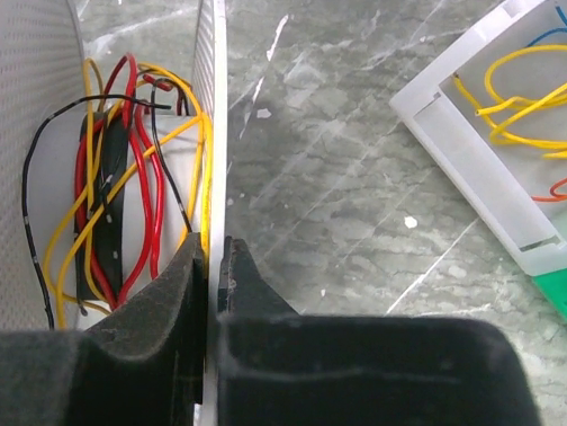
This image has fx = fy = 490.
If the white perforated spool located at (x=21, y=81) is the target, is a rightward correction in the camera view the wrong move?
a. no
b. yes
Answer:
b
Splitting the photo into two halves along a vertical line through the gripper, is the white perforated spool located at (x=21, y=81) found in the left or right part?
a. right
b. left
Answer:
b
